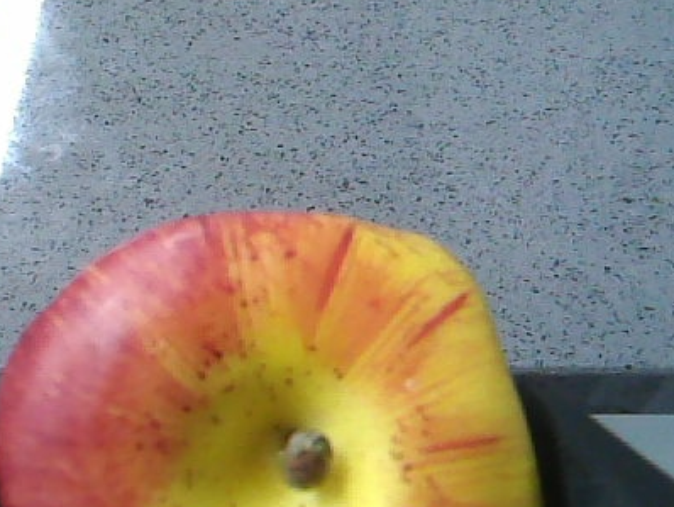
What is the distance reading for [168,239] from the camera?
99 mm

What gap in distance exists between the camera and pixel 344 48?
43.1cm

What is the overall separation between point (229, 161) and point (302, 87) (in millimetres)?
61

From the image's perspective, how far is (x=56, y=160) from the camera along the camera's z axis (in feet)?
1.236

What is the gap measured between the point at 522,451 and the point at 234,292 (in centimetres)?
3.6

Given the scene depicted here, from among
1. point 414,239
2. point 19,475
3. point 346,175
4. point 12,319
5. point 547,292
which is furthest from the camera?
point 346,175

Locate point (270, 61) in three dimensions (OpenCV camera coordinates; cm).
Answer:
(-3.4, -9.8, 42.3)

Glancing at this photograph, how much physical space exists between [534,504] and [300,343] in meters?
0.030

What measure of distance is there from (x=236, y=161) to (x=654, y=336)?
0.190 meters

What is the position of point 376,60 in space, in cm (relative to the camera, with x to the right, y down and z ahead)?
(2.0, -9.9, 42.7)

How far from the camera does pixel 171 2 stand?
446mm

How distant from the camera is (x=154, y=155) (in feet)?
1.250

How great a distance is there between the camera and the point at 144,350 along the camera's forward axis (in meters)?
0.091

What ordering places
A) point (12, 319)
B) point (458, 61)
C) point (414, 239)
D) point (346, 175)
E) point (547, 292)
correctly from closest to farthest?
point (414, 239) < point (12, 319) < point (547, 292) < point (346, 175) < point (458, 61)

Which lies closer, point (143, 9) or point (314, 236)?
point (314, 236)

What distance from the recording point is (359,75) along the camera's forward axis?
42.0cm

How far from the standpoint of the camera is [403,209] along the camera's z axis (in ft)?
1.215

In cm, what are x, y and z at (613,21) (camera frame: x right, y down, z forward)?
(14.6, -12.4, 45.5)

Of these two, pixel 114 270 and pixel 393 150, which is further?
pixel 393 150

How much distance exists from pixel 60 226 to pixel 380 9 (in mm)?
210

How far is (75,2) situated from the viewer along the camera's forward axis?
44.3cm
